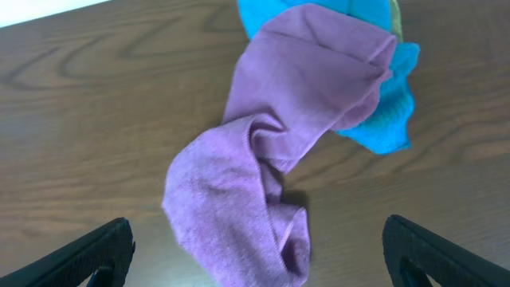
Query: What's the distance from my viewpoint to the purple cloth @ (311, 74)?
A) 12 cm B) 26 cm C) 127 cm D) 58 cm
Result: B
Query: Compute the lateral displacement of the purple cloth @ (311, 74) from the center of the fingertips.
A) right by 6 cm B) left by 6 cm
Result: A
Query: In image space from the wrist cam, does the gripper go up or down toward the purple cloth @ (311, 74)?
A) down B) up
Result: B
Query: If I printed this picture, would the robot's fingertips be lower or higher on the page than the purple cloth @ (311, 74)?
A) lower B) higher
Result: A
